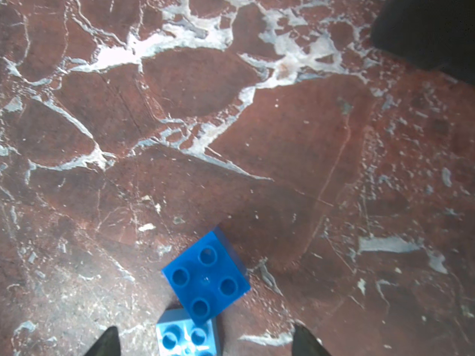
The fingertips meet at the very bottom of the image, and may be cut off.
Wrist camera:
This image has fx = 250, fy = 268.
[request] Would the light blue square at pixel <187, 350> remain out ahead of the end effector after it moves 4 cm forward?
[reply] no
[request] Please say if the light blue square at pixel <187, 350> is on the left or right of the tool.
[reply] left
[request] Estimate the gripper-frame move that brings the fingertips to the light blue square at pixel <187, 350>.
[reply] 1.0 cm to the left, 4.8 cm down, 2.7 cm forward
